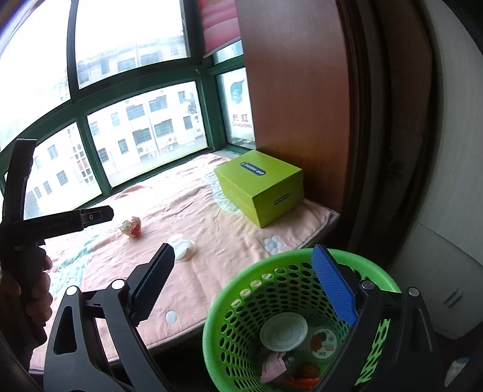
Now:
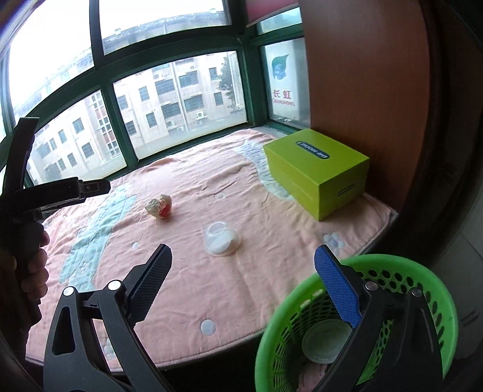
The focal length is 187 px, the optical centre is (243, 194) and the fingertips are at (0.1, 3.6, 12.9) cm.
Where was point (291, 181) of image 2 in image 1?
[236, 197]
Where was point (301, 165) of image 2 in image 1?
[240, 182]
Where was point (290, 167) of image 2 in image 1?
[232, 185]
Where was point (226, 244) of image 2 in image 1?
[184, 252]
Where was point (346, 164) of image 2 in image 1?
[279, 177]
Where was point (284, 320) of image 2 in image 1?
[224, 304]
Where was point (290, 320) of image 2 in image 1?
[233, 306]
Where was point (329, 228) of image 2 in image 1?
[269, 233]
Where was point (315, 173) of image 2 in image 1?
[250, 188]
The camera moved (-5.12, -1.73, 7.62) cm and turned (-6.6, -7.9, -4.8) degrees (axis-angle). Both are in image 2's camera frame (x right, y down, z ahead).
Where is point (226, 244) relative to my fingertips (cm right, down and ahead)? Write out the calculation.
Match in image 1: (184, 252)
Lens distortion: too large to triangulate
Depth: about 31.3 cm
Right of the camera = (x - centre x) * depth / focal length = (226 - 243) * 31.3 / 187 = -2.8 cm
Down from the camera = (y - centre y) * depth / focal length = (244 - 194) * 31.3 / 187 = 8.4 cm
From the fingertips = (right, down, depth) - fingertips = (-2.8, 8.4, 31.3) - (0.1, 3.6, 12.9) = (-2.9, 4.8, 18.4) cm
Would closing now pinch that exact spot? no
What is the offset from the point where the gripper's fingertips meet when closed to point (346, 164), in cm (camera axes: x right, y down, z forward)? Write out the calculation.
Match in image 1: (279, 177)
Lens distortion: too large to triangulate
Depth: about 29.5 cm
Right of the camera: about 18.6 cm
Down from the camera: about -5.5 cm
From the fingertips = (right, down, depth) - fingertips = (18.6, -5.5, 29.5) - (0.1, 3.6, 12.9) = (18.5, -9.1, 16.6) cm
Would closing now pinch that exact spot? no
